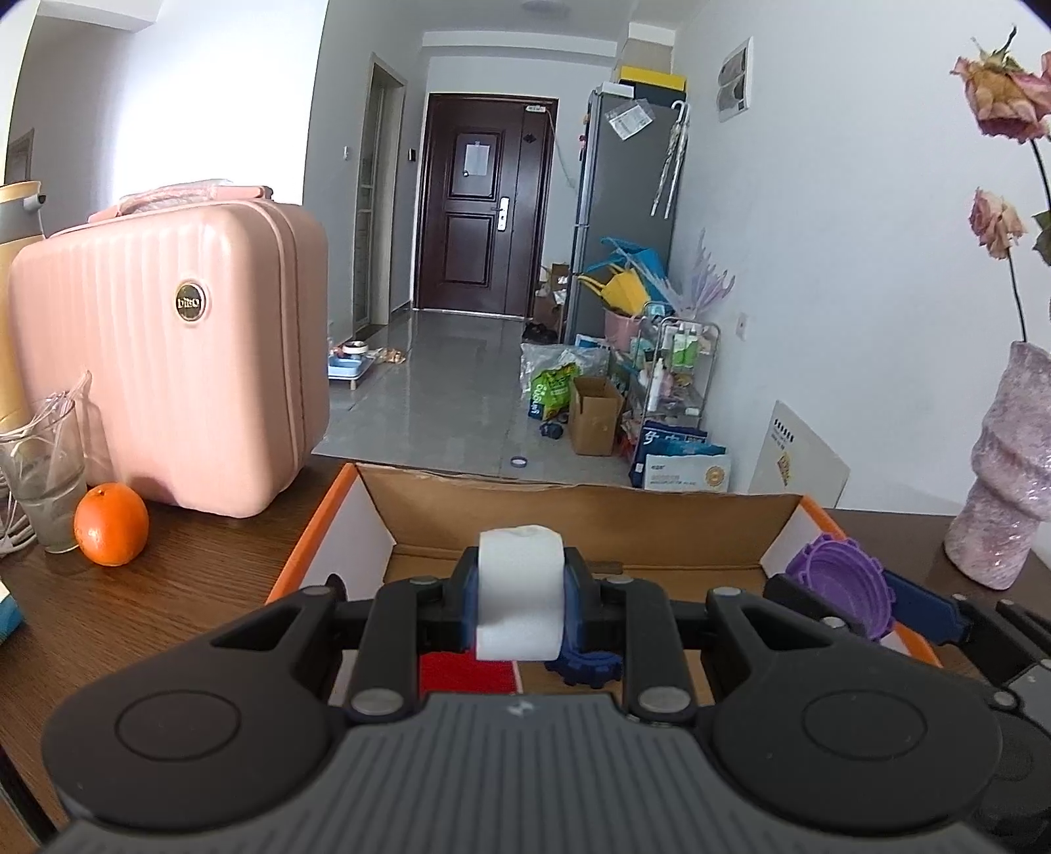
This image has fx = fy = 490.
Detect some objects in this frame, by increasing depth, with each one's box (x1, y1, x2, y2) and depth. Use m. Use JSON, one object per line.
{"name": "blue plastic gear", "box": [545, 638, 623, 690], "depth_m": 0.243}
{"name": "pink suitcase", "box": [9, 187, 329, 518], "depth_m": 0.258}
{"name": "open cardboard box", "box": [268, 463, 938, 693], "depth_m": 0.312}
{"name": "open cardboard box", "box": [568, 377, 624, 456], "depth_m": 2.097}
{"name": "yellow watering can", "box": [578, 265, 650, 317], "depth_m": 2.359}
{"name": "gray refrigerator", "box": [564, 91, 677, 344], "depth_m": 2.463}

